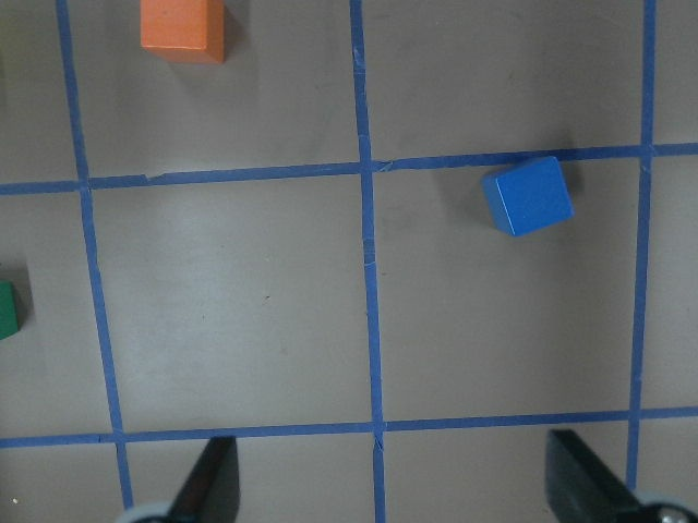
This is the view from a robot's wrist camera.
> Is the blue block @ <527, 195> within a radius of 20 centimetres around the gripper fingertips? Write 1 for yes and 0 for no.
0
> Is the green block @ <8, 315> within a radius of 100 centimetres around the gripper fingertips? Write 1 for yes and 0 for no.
1
